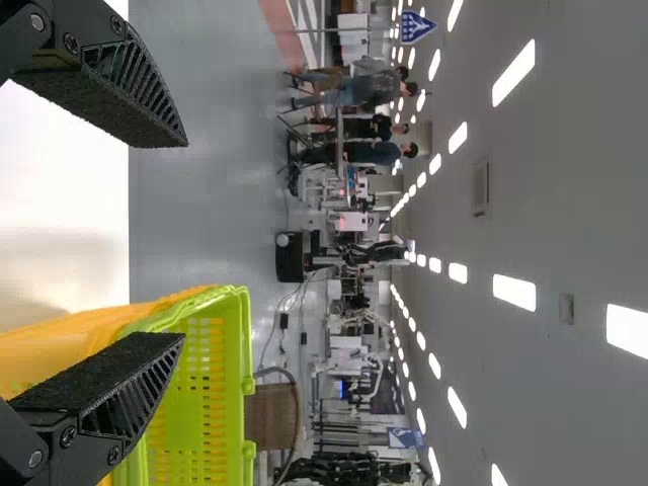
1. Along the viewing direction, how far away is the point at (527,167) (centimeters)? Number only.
409.6
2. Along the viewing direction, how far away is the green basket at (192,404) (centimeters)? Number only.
50.4
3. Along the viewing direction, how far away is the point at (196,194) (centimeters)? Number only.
254.5
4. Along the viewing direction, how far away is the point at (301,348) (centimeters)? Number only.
618.8
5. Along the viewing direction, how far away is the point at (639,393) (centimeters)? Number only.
248.0
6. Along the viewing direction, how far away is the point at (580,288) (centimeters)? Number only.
312.9
